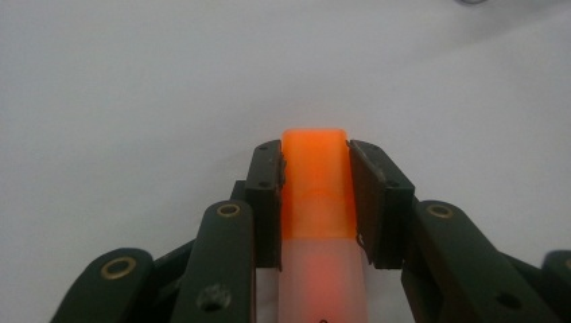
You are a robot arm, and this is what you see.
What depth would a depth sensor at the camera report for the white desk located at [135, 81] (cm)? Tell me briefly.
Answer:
The white desk located at [135, 81] sits about 13.9 centimetres away.
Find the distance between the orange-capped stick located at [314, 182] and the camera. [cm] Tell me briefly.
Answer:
Somewhere near 8.5 centimetres.
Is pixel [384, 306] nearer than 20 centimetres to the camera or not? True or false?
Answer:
True.
